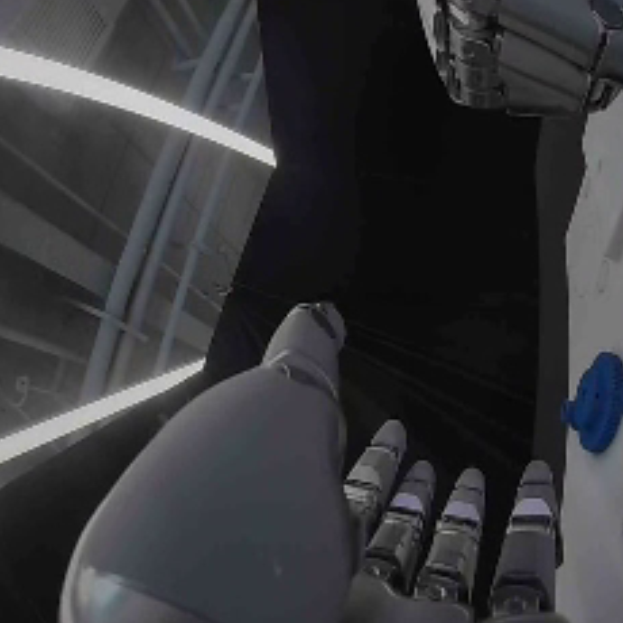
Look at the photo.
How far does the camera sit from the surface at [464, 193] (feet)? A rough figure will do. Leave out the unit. 4
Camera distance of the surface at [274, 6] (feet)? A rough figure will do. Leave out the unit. 5
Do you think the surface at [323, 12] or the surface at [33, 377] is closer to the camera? surface at [323, 12]
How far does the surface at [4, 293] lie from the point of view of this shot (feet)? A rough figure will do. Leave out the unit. 6
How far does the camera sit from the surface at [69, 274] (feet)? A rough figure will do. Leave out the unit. 8
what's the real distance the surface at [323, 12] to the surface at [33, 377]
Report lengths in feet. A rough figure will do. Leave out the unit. 9
